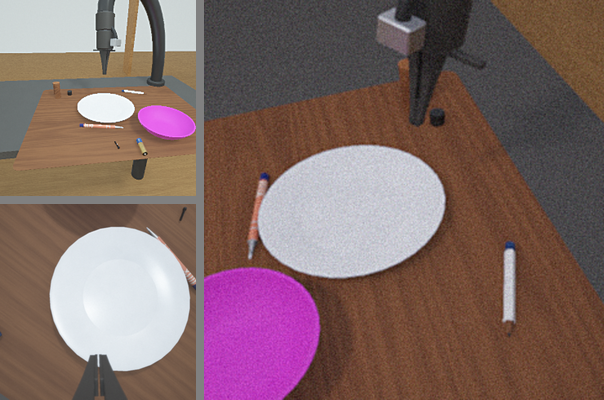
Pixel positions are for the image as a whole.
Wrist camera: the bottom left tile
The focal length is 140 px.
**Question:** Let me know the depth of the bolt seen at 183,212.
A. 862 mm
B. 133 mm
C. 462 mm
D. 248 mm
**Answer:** D. 248 mm

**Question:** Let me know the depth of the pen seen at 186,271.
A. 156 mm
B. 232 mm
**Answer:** B. 232 mm

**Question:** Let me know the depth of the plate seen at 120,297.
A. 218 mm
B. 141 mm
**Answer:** A. 218 mm

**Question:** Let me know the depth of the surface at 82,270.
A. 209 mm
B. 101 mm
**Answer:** A. 209 mm

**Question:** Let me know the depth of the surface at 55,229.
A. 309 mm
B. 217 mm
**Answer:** B. 217 mm

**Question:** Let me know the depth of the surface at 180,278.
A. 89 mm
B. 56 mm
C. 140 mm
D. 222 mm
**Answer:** D. 222 mm

